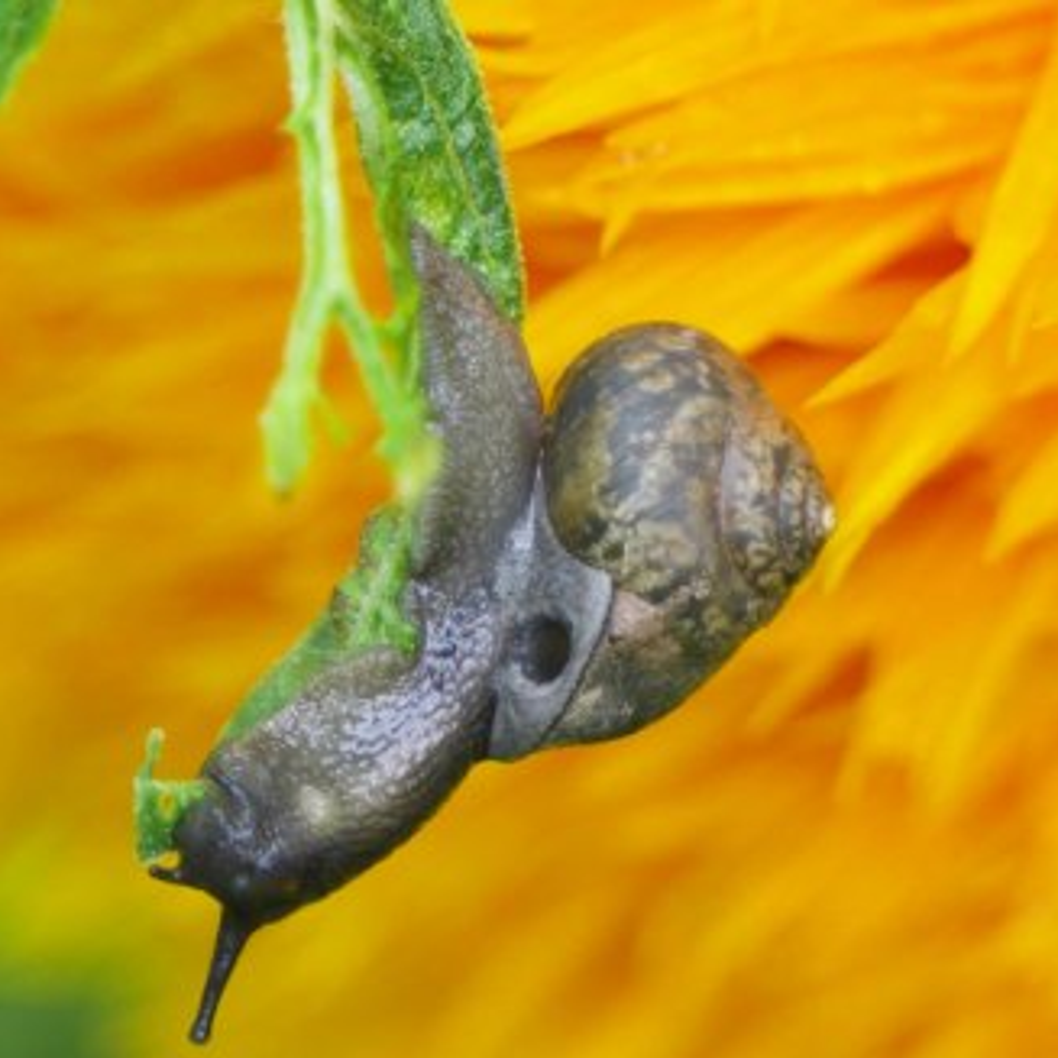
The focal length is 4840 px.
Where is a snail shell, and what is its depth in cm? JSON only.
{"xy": [655, 535], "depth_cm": 18.2}
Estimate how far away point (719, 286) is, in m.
0.20
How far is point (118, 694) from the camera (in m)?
0.24
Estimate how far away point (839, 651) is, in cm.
21.4
